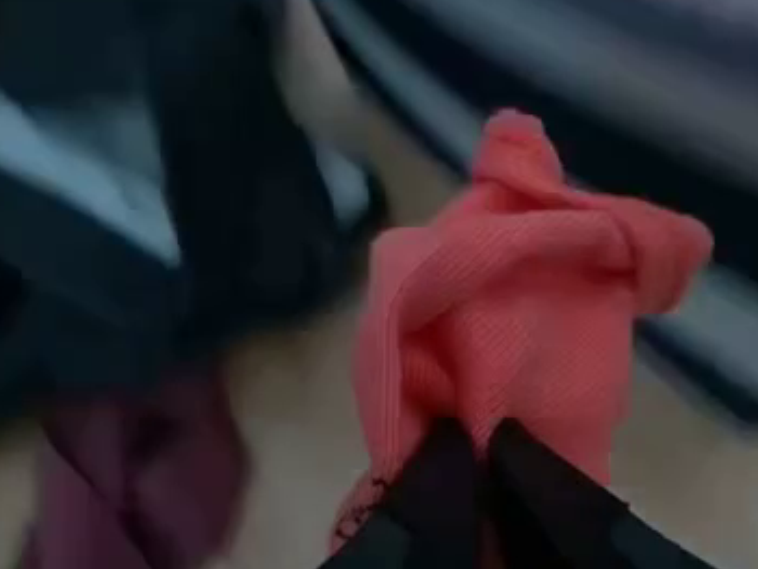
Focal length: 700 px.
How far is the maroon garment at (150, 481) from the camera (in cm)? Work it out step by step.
Actual span: about 9.8 cm
Edge pixels: (40, 483), (244, 480)
Span in pixels = sqrt((244 - 40)^2 + (483 - 480)^2) = 204 px
Depth = focal length * actual span / span in pixels = 700 * 9.8 / 204 = 33.6 cm
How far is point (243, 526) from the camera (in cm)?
36.7
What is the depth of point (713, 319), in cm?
28.1
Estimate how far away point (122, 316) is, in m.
0.326
